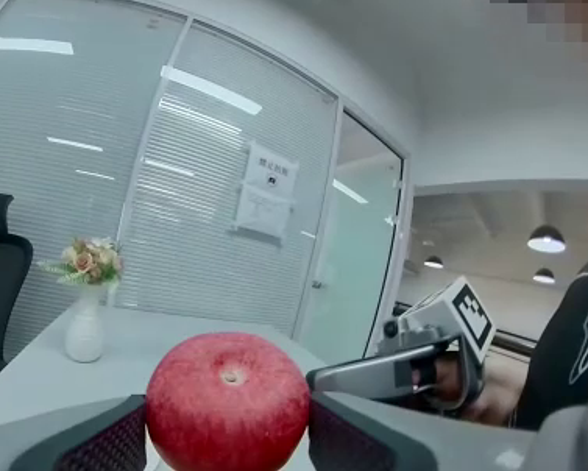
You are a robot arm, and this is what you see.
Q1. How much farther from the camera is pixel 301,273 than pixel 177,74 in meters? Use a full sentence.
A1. The range offset of pixel 301,273 beyond pixel 177,74 is 0.44 m.

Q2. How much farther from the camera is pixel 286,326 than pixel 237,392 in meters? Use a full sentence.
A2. The range offset of pixel 286,326 beyond pixel 237,392 is 1.38 m.

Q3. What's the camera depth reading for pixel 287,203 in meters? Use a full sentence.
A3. The image puts pixel 287,203 at a depth of 1.47 m.

